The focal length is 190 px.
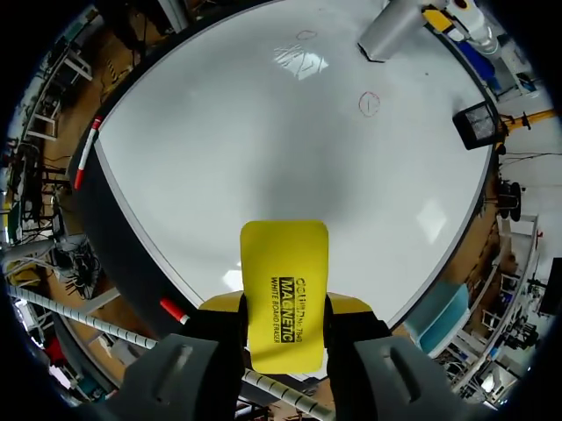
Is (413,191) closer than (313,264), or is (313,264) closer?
(313,264)

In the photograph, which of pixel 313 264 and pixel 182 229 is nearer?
pixel 313 264

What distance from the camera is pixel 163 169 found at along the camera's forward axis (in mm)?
190

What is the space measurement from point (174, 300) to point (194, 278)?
0.06 metres

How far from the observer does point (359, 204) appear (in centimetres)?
20.4

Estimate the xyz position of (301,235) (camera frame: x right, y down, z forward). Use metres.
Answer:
(0.008, 0.011, 0.096)

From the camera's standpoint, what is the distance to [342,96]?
0.20m

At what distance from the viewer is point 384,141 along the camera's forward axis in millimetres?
203

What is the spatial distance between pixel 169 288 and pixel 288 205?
0.19m

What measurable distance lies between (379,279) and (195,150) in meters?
0.28

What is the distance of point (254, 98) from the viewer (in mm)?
193

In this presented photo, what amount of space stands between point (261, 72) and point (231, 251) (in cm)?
23.2

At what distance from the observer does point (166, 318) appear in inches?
7.93

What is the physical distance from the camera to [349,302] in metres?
0.09

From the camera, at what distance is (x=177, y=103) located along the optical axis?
0.19m

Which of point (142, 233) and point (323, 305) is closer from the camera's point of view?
point (323, 305)

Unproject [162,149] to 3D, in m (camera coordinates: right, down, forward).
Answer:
(-0.159, -0.084, 0.189)

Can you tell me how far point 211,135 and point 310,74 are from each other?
0.15 meters

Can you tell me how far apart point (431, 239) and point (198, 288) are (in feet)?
1.08

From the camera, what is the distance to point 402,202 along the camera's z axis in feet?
0.68

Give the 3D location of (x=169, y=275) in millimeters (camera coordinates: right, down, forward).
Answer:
(-150, 79, 195)
